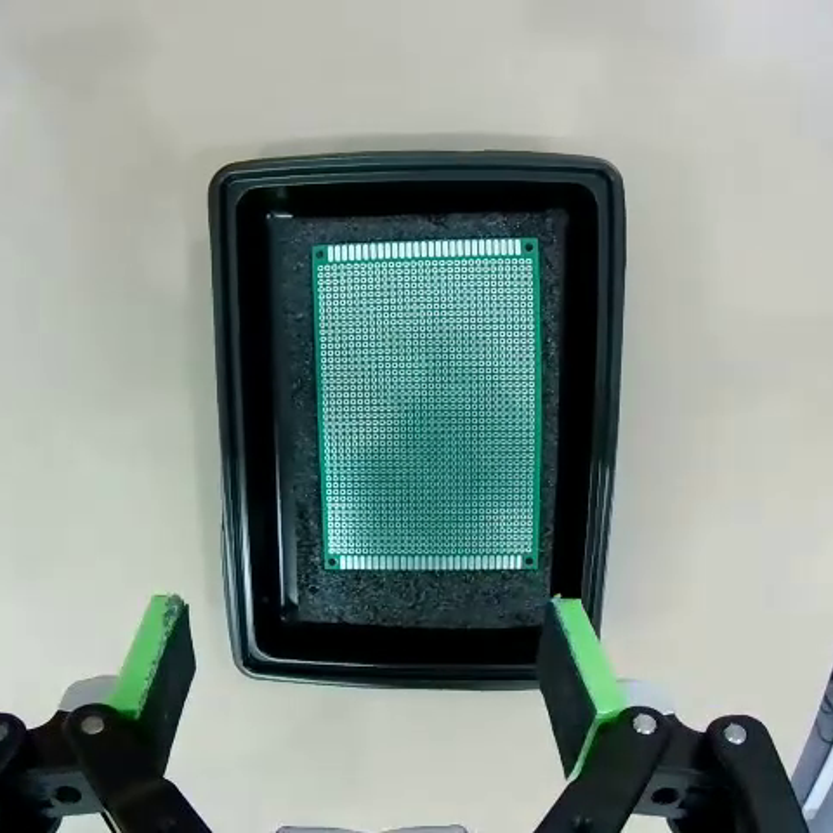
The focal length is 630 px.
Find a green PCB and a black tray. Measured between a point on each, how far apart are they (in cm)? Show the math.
Green PCB: at (427, 351), depth: about 21.5 cm
Black tray: at (278, 641), depth: about 23.5 cm
Offset in the image plane: about 12.3 cm
Depth offset = 23.5 - 21.5 = 2.0 cm
Total distance = sqrt(offset in the image plane^2 + depth offset^2) = sqrt(12.3^2 + 2.0^2) = 12.5 cm
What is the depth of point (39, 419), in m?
0.256
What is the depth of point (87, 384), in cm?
25.0
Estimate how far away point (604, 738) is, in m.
0.083
